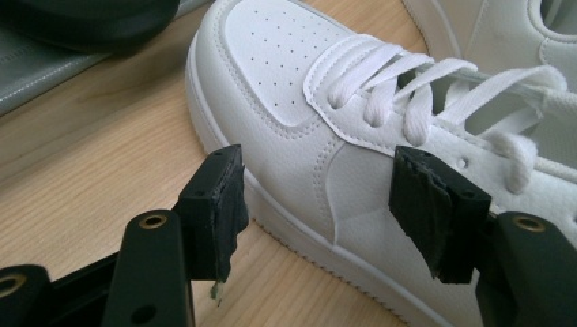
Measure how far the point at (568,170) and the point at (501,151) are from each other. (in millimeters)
Just about 16 millimeters.
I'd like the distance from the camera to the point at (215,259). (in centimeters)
I'd estimate 7.2 centimeters.
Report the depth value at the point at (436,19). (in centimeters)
Maybe 24.8 centimeters.
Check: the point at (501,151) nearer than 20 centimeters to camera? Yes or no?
Yes.
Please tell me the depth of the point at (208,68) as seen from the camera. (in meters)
It's 0.140 meters away.
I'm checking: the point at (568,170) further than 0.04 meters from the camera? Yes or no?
Yes.
